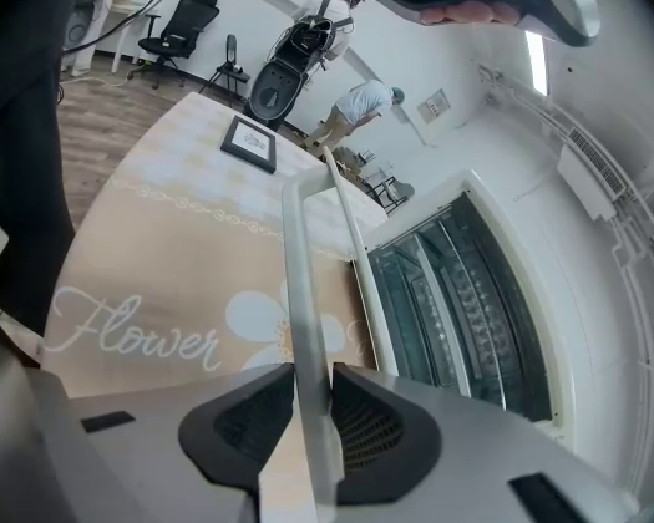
Input: Give the range difference of the spot at pixel x=431, y=202 relative to the spot at pixel x=193, y=259. (Unit: centimeters) Just the number.
Output: 9.2
Input: The spot at pixel x=177, y=263: more than 6.9 cm from the lens or not?
Output: yes
Input: Tell me the distance between the camera and the beige flower-print mat at x=165, y=269. (Unit: centimeters) Just the number.
Output: 15.1
Input: Can you tell me whether the spot at pixel x=312, y=128 or the spot at pixel x=385, y=186 is closer to the camera?
Output: spot at pixel x=312, y=128
Input: How far from the spot at pixel x=431, y=202 is the spot at pixel x=385, y=186 in centimeters? Just the number.
Output: 321.5
